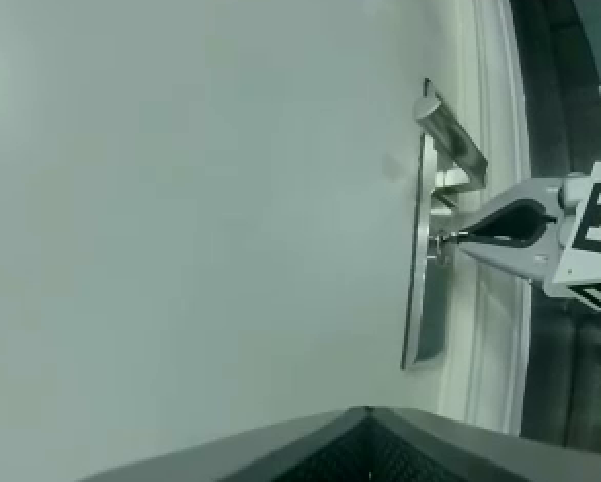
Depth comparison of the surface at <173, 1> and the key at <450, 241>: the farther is the key at <450, 241>.
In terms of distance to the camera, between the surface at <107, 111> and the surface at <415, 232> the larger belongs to the surface at <415, 232>.
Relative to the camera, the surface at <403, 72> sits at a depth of 29.8 cm.
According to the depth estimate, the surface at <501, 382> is 30.6 cm from the camera.
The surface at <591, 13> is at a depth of 53.0 cm.
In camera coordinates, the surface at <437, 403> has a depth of 29.7 cm.
